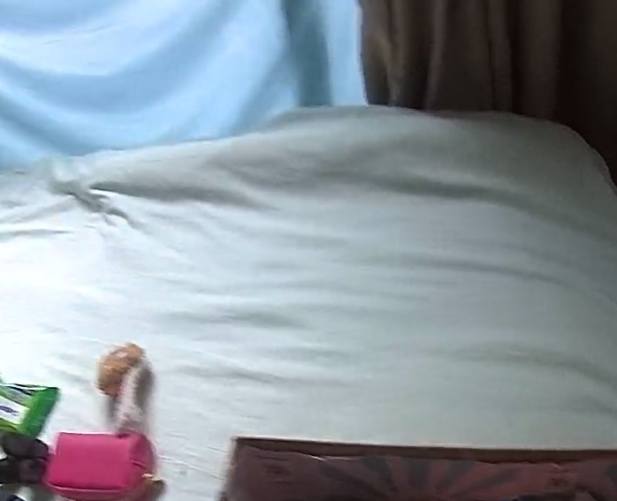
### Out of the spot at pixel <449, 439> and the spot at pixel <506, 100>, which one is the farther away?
I'd go with the spot at pixel <506, 100>.

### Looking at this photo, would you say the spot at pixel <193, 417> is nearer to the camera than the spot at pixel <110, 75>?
Yes.

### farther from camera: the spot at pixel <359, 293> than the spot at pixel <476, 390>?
Yes.

